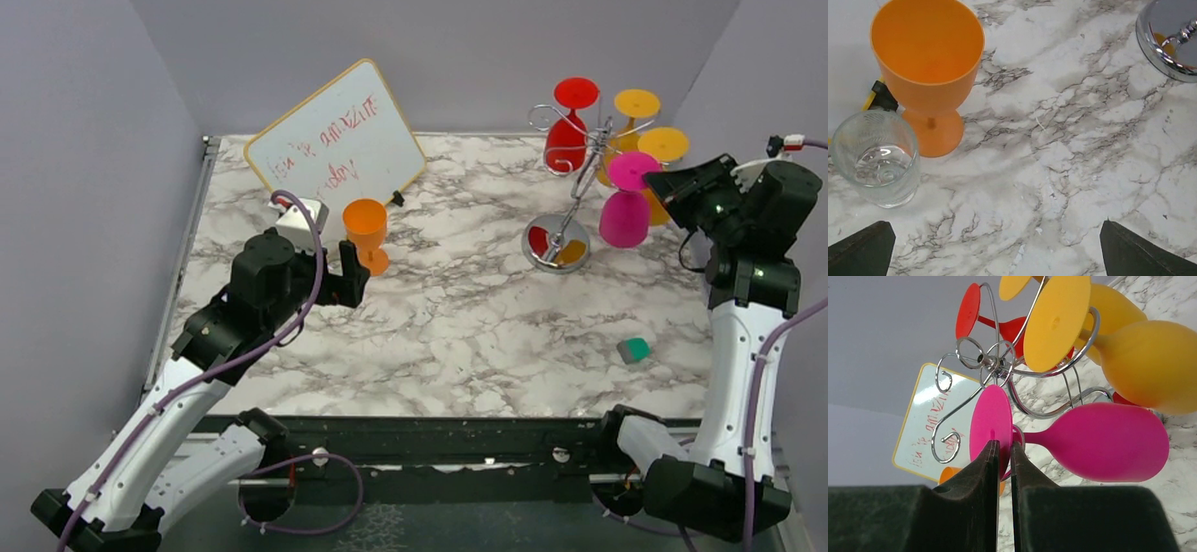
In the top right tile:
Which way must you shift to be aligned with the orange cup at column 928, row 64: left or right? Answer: left
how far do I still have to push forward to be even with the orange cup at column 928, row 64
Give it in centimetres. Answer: 22.0
